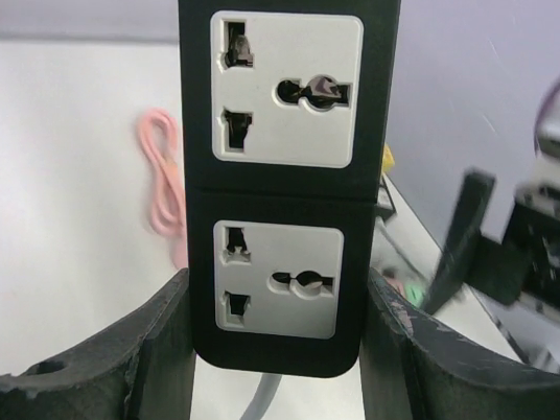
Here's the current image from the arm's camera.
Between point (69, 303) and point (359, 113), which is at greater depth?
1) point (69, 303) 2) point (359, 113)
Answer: 1) point (69, 303)
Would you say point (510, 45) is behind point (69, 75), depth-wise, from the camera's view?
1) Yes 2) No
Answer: 1) Yes
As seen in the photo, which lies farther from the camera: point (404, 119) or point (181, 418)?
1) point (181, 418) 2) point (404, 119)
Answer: 2) point (404, 119)
